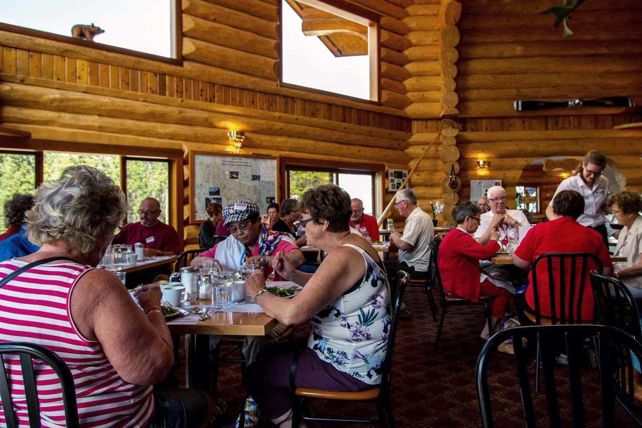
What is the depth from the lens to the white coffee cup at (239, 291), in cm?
267.6
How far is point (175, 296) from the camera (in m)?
2.54
